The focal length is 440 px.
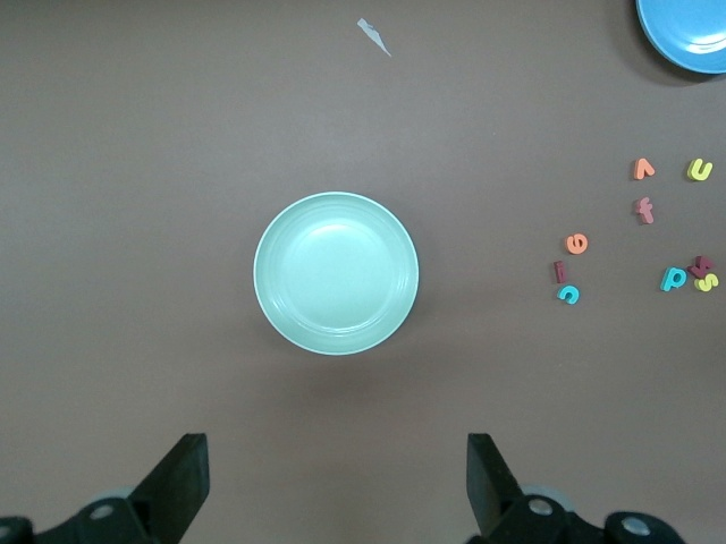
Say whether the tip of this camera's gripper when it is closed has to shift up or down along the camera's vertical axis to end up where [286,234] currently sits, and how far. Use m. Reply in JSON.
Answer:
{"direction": "up", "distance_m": 0.114}

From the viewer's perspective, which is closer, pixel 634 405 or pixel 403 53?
pixel 403 53

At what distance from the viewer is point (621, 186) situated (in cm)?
54.9

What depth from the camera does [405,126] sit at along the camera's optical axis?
532 mm

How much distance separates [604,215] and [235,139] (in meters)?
0.468

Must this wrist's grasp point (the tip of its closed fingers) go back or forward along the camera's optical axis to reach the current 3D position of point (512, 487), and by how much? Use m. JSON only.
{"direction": "back", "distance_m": 0.050}

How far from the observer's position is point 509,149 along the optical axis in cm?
53.9

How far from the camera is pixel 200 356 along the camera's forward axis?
1.846 feet

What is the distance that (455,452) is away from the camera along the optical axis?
0.590m

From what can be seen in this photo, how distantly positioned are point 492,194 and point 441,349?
0.208 metres

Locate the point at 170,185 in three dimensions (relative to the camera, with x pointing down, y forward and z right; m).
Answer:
(-0.112, 0.533, -0.239)

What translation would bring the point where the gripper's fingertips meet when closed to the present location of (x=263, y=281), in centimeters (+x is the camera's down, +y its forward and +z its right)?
(-5.7, 36.9, -11.4)

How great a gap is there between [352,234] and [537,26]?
0.332 m

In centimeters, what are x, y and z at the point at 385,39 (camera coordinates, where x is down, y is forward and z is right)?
(-28.2, 51.8, 2.2)

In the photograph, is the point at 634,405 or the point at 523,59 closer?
the point at 523,59

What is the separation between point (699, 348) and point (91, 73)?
2.758ft

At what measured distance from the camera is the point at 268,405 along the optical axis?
57.4 centimetres

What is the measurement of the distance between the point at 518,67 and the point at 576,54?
0.236 feet

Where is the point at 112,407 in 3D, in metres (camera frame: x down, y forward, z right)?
(0.170, 0.569, -0.331)

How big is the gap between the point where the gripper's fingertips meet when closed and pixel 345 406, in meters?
0.427

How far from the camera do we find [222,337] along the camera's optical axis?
560 mm

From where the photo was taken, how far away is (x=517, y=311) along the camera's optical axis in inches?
22.31

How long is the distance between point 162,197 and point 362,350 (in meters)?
0.308

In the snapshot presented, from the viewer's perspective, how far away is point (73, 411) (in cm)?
56.8

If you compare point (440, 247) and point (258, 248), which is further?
point (440, 247)
